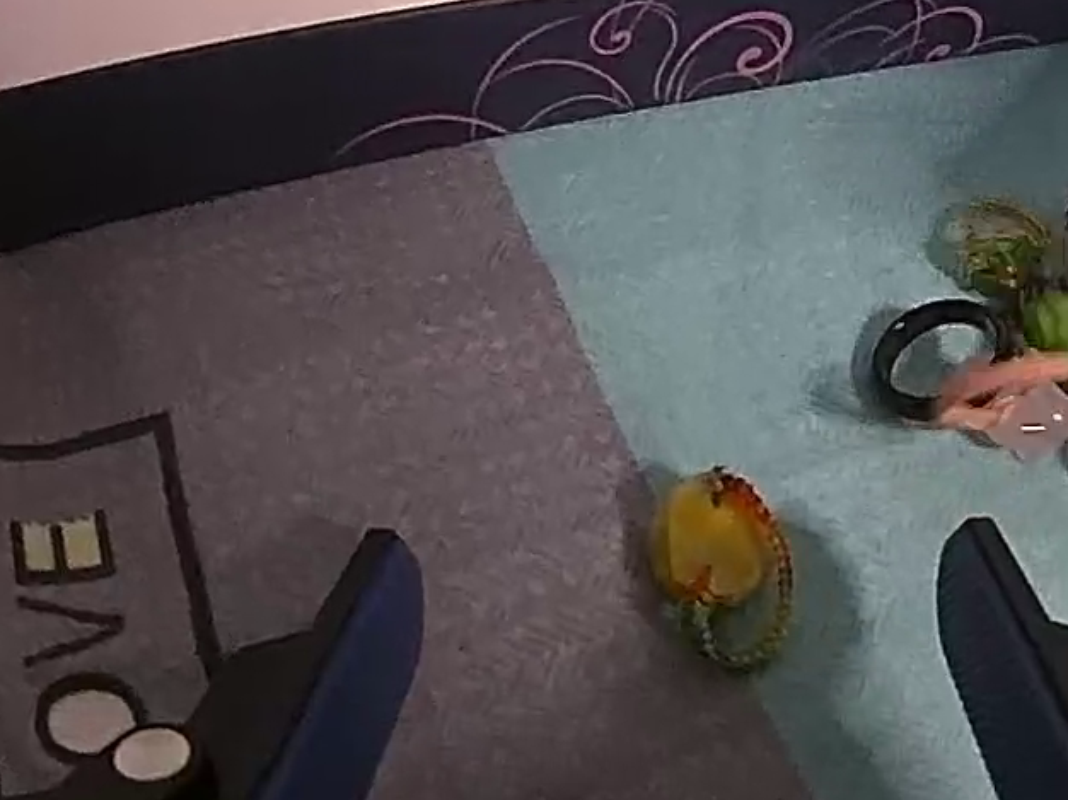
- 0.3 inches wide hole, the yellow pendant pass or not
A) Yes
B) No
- B
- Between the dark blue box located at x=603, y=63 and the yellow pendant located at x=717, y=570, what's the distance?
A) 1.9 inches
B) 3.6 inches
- B
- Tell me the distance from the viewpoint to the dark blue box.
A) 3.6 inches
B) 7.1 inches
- B
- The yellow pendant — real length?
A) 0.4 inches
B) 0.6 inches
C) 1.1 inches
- C
